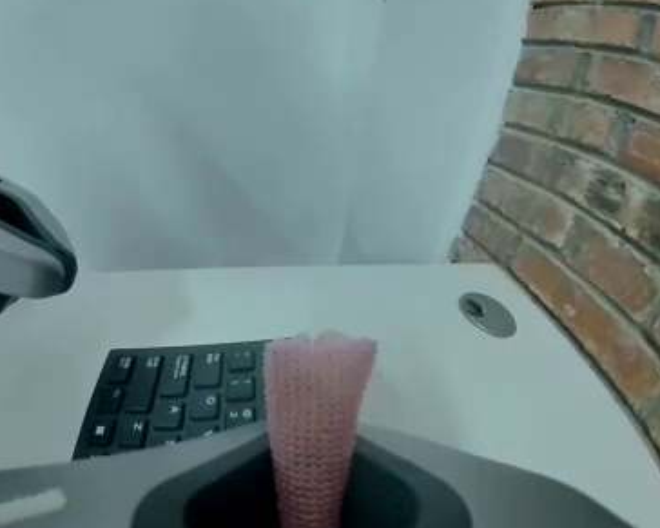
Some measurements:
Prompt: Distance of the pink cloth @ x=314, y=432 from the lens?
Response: The pink cloth @ x=314, y=432 has a depth from the camera of 68 mm.

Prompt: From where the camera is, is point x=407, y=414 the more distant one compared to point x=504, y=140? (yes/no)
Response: No

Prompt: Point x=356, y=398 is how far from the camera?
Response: The picture puts point x=356, y=398 at a depth of 75 mm.

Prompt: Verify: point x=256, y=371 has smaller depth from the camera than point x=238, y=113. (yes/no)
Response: Yes

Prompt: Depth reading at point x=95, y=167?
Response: Looking through the camera, point x=95, y=167 is about 321 mm away.

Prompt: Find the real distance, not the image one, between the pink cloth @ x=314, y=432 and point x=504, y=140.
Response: The straight-line distance between the pink cloth @ x=314, y=432 and point x=504, y=140 is 429 mm.

